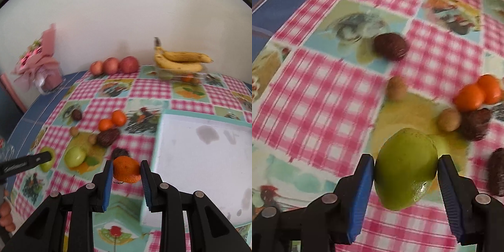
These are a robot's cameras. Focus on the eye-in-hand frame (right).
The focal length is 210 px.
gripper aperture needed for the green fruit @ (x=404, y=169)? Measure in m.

0.035 m

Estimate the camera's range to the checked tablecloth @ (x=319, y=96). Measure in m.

0.211 m

